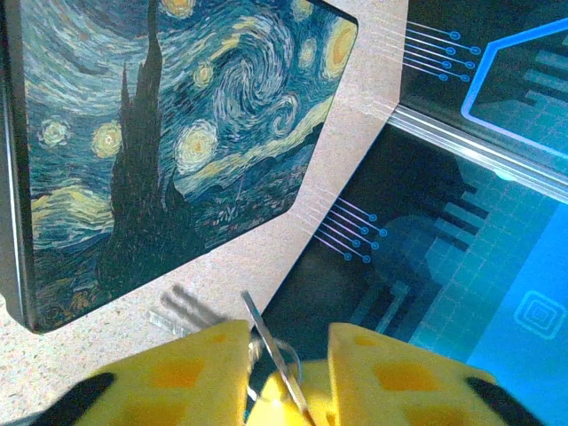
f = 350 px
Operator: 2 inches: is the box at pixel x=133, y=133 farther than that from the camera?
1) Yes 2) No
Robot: 1
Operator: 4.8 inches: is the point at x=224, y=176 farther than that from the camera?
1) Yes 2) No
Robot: 1
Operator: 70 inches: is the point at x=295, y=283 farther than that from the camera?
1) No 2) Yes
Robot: 1
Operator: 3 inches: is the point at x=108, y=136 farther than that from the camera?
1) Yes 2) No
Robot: 1
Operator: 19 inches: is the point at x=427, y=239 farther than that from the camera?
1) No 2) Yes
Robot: 2
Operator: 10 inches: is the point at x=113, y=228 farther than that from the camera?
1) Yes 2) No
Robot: 2
